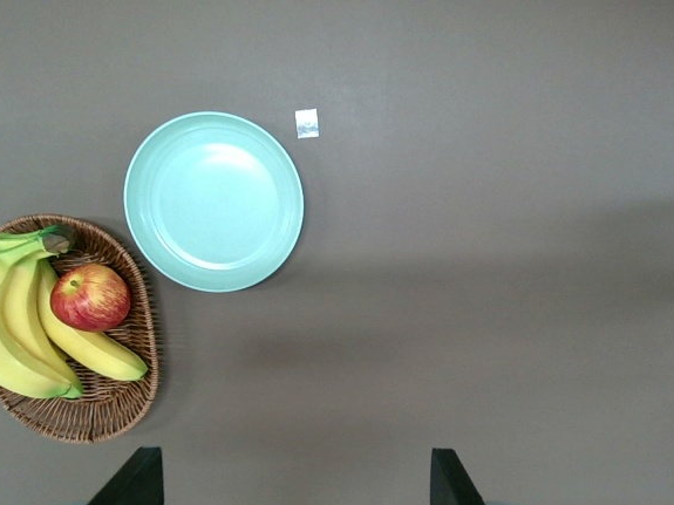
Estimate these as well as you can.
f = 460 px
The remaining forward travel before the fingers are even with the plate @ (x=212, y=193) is 36.7 cm.
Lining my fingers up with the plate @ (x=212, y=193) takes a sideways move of 12.1 cm left.
